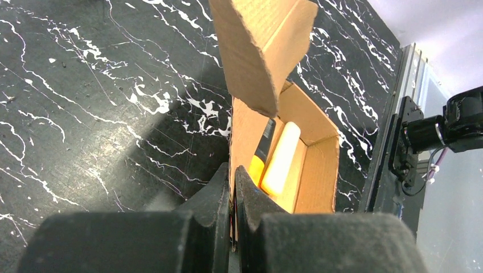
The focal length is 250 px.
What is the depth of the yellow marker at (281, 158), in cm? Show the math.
True size ≈ 2.3 cm
Edges: (272, 155), (291, 162)
Size in pixels = √((291 - 272)² + (162 - 155)²) = 20 px
Distance from the camera = focal length · true size / size in pixels = 250 · 2.3 / 20 = 28.8 cm
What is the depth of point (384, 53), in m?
0.54
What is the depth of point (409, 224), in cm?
43.4
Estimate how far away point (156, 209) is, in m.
0.23
